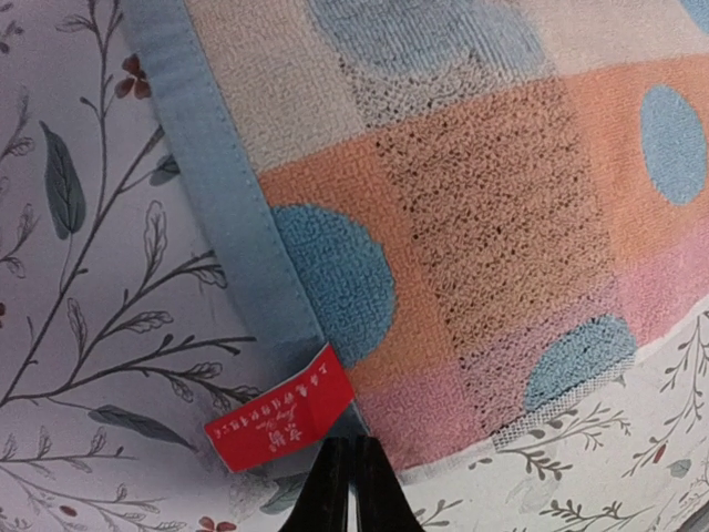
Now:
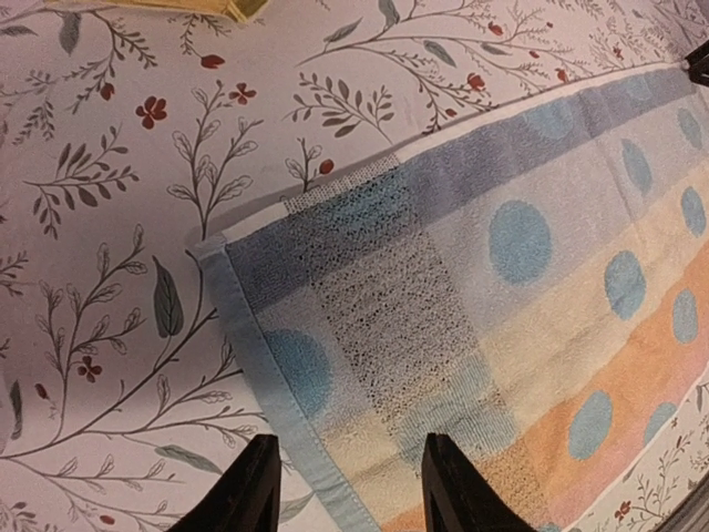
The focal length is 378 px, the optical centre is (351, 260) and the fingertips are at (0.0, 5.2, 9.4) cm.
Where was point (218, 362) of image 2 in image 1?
[143, 263]
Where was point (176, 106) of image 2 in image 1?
out of view
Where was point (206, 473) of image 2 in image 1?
[163, 443]
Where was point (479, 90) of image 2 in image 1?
out of view
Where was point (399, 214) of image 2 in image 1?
out of view
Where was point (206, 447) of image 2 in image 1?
[153, 404]
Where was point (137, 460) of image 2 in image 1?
[74, 431]
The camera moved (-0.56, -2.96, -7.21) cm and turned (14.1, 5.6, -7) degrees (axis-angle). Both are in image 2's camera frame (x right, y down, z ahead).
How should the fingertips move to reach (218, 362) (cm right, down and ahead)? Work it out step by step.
Same point in image 1: (143, 263)
Lens distortion: large, but it mostly cancels out here
With the camera's turn undone = (143, 263) rotated by (-14.1, -5.6, 7) degrees = (81, 331)
Shift in x = 81 - 218 = -137 px
Pixels from centre = 81 - 351 = -270 px
Depth = (focal length * move right - pixels from centre * move ahead) / shift = (378 * (-0.56) - (-270) * (-7.21)) / (-137) = (-211.68 - 1946.7) / (-137) = -2158.38 / (-137) = 15.8 cm
Right of the camera ≈ -5.9 cm
Down from the camera ≈ 4.6 cm
Offset = (right, down, depth) - fingertips = (-5.9, 4.6, 15.8) - (0.0, 5.2, 9.4) = (-5.9, -0.6, 6.4) cm
Between the fingers? no
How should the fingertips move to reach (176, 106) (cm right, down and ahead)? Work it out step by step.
Same point in image 1: out of view, so can't triangulate
Depth ≈ 15.8 cm
Right of the camera ≈ -8.4 cm
Down from the camera ≈ -7.4 cm
Offset = (right, down, depth) - fingertips = (-8.4, -7.4, 15.8) - (0.0, 5.2, 9.4) = (-8.4, -12.6, 6.4) cm
Between the fingers? no
